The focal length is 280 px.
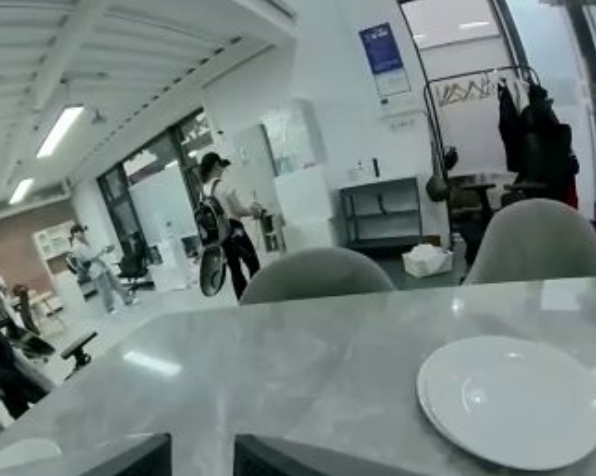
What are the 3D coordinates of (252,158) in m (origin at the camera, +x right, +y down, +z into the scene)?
(-0.444, -0.840, 2.943)

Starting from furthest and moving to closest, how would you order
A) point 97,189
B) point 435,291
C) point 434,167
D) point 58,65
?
1. point 97,189
2. point 434,167
3. point 58,65
4. point 435,291

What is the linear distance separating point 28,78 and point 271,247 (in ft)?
9.626

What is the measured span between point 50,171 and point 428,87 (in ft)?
17.769

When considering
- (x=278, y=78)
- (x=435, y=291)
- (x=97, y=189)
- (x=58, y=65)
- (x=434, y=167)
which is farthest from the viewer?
(x=97, y=189)

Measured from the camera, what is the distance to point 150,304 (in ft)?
11.749

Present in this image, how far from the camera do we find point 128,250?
13.142 ft

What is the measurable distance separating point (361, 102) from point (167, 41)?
1.963 metres

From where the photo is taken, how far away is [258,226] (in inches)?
122.03

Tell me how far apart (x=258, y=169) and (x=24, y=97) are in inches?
98.18

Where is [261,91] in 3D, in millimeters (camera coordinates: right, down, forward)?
(-331, -1668, 3128)

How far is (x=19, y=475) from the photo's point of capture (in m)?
0.122

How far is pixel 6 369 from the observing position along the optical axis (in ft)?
1.615

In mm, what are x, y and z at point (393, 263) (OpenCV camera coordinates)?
(879, 218, 2655)

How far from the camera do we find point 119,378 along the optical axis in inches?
12.28

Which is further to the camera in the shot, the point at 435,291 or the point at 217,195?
the point at 217,195

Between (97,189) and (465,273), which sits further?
(97,189)

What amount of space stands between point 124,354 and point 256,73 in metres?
3.417

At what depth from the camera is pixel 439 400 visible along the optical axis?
0.693 feet

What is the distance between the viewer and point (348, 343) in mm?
334

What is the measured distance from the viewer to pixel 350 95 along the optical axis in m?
2.826

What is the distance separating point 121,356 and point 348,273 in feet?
1.386
